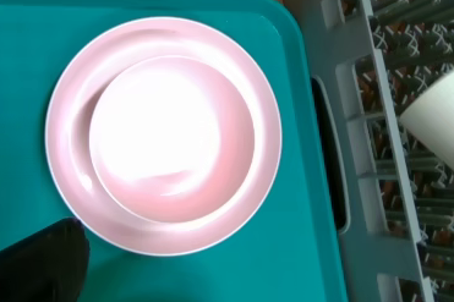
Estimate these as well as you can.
[request] Sideways adjustment for the pale pink plate seen at x=186, y=105?
[a] 77 millimetres to the left
[b] 77 millimetres to the right
[reply] [a] 77 millimetres to the left
[request] how much further forward from fingertips to the pale pink plate seen at x=186, y=105
[a] 227 millimetres
[b] 443 millimetres
[reply] [a] 227 millimetres
